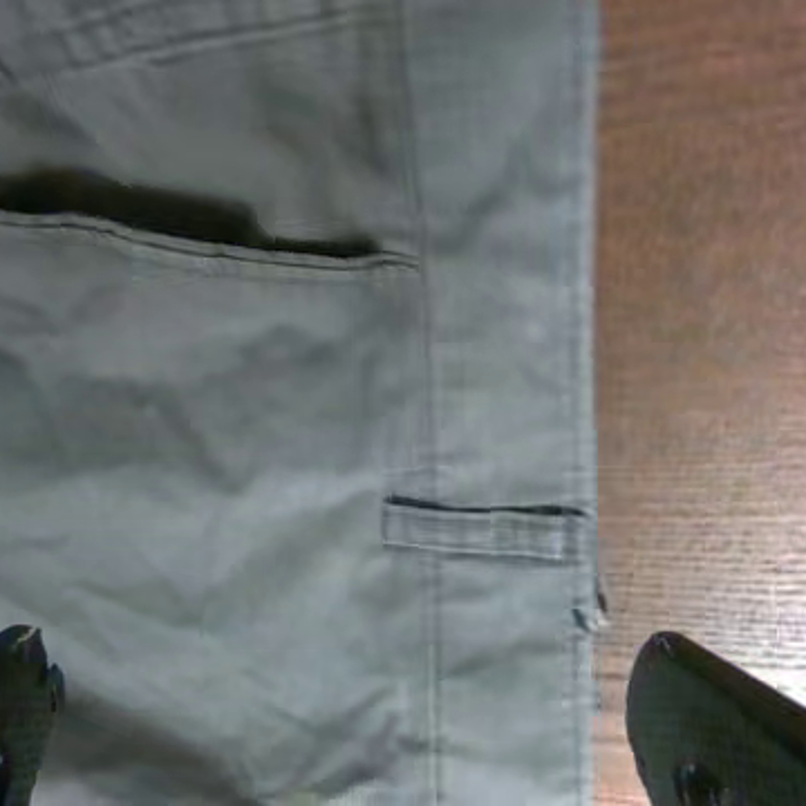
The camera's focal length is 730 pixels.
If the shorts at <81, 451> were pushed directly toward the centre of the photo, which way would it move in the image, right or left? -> right
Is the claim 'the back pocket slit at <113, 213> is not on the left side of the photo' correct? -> no
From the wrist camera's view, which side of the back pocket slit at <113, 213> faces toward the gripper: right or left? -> right
